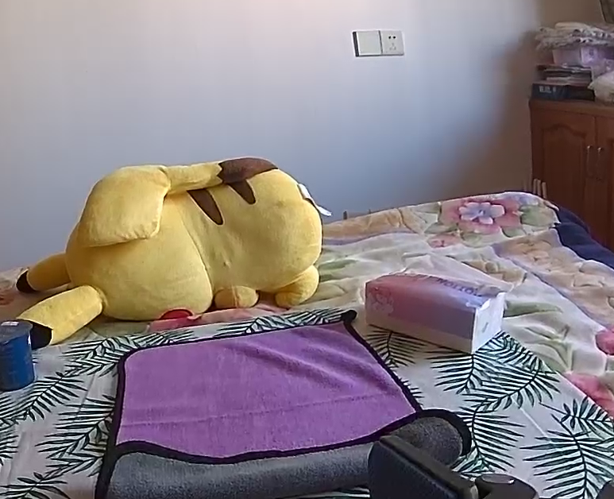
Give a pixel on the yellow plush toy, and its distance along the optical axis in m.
column 200, row 248, 0.857 metres
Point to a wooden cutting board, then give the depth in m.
This image doesn't seem to have a wooden cutting board in it.
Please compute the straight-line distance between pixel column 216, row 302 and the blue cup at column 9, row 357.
They're about 0.347 metres apart.
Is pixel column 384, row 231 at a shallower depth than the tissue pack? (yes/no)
no
